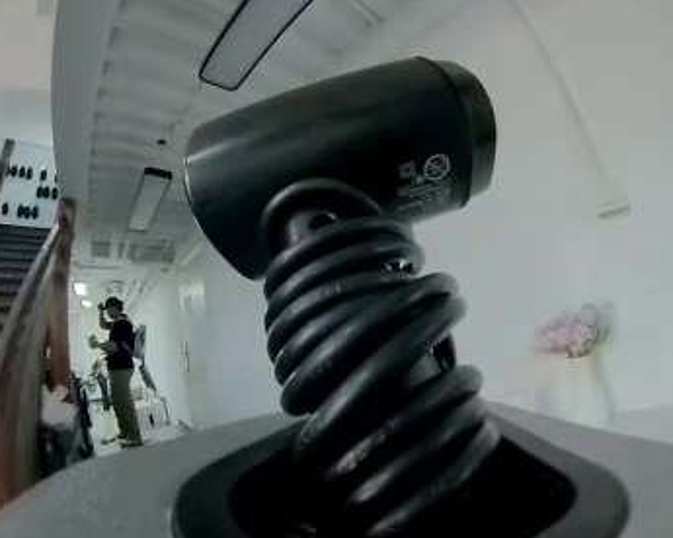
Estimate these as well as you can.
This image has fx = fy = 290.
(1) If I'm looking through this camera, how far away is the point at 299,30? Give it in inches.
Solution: 51.7 in.
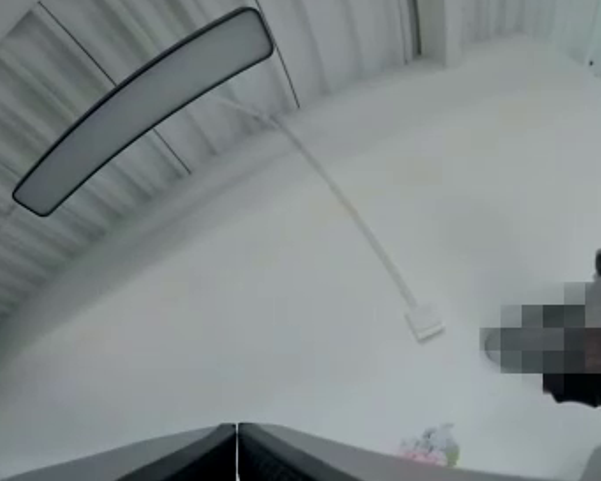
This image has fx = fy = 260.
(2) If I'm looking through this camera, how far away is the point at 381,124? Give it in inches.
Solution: 50.4 in.
